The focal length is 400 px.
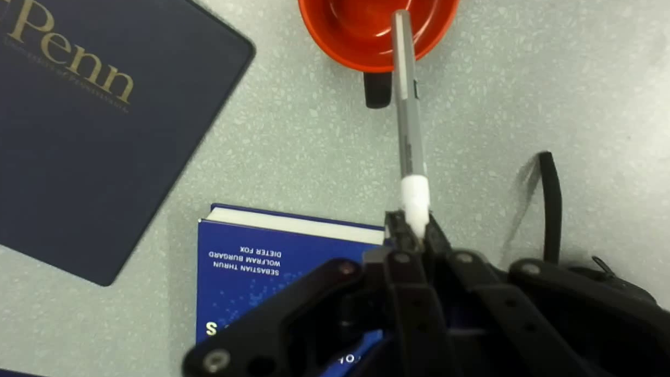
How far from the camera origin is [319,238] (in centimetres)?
36.4

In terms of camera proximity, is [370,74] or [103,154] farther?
[103,154]

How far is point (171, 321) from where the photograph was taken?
1.462 ft

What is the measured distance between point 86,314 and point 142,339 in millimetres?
66

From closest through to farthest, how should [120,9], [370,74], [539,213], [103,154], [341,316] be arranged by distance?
1. [341,316]
2. [370,74]
3. [120,9]
4. [103,154]
5. [539,213]

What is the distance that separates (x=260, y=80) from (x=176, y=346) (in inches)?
12.89

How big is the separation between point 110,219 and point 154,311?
0.122 m

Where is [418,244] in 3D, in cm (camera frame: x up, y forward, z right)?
(-2.1, 15.0, 3.2)

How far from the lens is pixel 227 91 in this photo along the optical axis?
1.091ft

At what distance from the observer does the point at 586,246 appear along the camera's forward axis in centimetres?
38.9

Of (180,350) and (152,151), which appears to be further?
(180,350)

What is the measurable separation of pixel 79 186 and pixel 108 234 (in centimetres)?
5.6

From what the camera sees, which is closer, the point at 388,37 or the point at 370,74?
the point at 370,74

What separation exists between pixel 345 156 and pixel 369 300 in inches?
9.55

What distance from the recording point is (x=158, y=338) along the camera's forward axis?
45.6cm

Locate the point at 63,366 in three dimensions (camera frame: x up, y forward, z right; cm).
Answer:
(-21.3, 47.6, -32.3)

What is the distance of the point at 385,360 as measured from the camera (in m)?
0.087

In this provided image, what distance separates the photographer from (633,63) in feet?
1.016

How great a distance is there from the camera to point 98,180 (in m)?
0.362

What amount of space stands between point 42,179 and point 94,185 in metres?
0.044

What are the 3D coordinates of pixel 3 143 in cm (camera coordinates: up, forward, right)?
(3.8, 33.9, -28.1)

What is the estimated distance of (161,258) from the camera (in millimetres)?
409

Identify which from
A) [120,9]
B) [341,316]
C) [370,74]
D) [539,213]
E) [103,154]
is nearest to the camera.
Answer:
[341,316]
